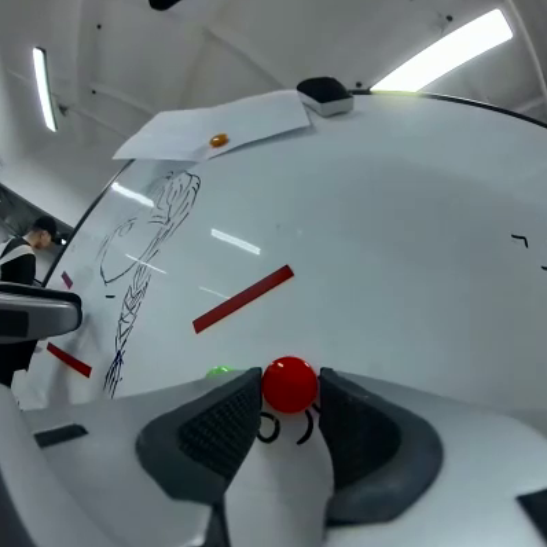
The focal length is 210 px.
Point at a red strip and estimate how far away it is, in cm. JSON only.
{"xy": [283, 275], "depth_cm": 14.2}
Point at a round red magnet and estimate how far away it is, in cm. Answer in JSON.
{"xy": [289, 386], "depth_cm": 10.5}
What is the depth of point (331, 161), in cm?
19.9
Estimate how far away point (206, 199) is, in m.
0.208
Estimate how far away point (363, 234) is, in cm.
14.7
